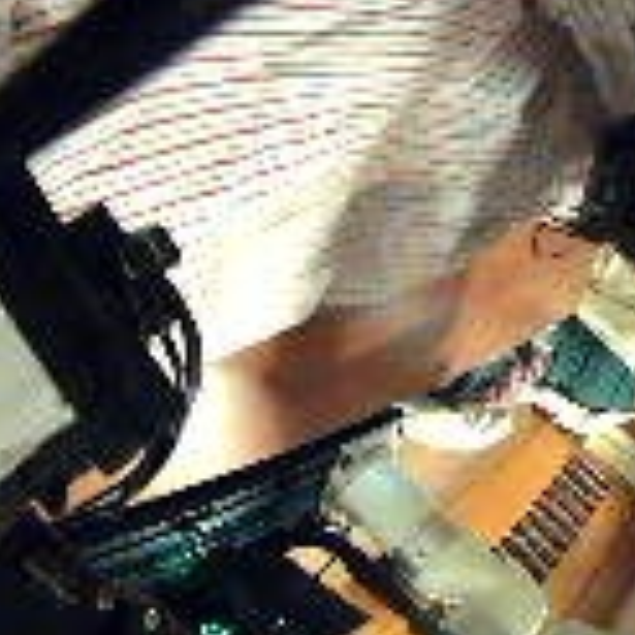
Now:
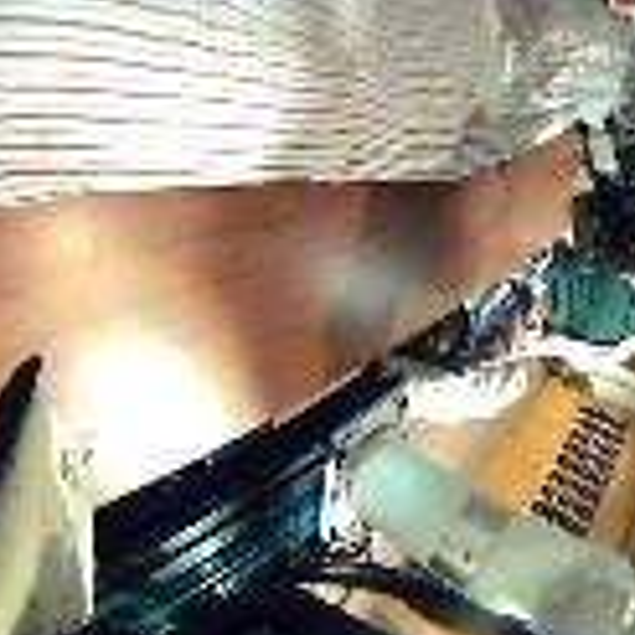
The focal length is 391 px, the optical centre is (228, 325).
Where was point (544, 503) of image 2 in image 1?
[513, 540]
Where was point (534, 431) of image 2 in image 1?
[521, 471]
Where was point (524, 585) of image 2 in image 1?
[456, 587]
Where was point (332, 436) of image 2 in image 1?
[343, 446]
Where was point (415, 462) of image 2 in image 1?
[398, 474]
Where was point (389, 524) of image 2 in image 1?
[368, 519]
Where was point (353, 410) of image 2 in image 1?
[364, 430]
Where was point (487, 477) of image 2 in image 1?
[464, 503]
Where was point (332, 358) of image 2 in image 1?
[361, 405]
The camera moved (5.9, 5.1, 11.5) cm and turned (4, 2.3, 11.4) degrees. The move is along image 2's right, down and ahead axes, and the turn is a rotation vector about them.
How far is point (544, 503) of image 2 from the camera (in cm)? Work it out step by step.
Same point in image 1: (513, 540)
Lens distortion: too large to triangulate
Depth by eye ≈ 375.7 cm
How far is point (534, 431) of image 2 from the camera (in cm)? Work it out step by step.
Same point in image 1: (521, 471)
Lens distortion: too large to triangulate
Depth by eye ≈ 411.6 cm
